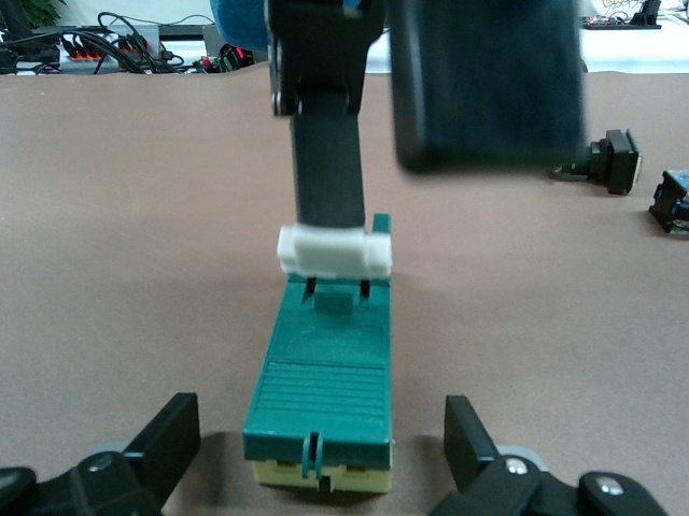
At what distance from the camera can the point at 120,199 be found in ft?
0.99

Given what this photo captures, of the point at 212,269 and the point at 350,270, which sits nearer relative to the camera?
the point at 350,270

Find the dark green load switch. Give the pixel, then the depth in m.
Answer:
(328, 381), 0.132 m

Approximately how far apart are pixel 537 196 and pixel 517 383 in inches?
7.13

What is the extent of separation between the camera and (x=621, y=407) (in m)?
0.16

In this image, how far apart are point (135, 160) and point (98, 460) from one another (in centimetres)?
31.9

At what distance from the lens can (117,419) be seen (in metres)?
0.15

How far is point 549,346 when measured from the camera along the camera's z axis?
0.18 m

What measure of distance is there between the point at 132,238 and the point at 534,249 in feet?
0.81

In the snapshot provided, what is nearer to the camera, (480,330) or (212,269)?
(480,330)

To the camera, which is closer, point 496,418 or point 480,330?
point 496,418

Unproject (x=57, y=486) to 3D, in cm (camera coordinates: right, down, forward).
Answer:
(-7.3, 5.6, 10.4)

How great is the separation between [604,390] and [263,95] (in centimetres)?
51.0

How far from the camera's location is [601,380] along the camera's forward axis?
169 mm

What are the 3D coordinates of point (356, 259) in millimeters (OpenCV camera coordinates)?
(3, -1, 152)

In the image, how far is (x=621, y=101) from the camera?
1.679 feet

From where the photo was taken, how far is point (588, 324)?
0.20 metres

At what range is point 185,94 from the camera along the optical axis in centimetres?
55.0
